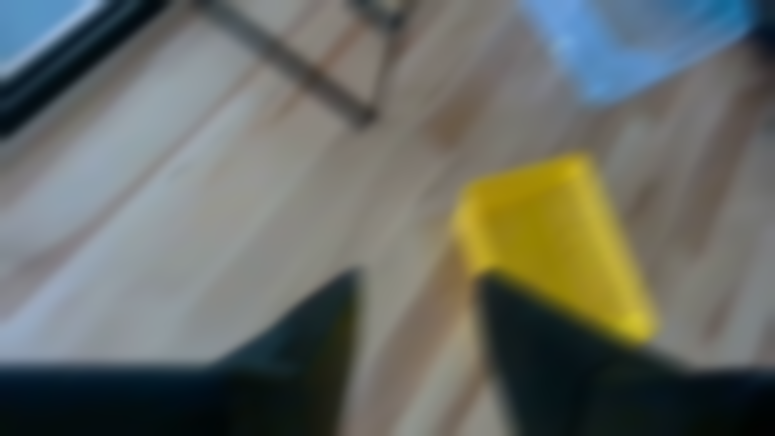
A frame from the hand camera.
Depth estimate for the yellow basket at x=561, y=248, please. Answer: 359mm.
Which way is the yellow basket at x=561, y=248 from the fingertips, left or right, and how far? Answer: 146mm to the right to line up with the yellow basket at x=561, y=248.
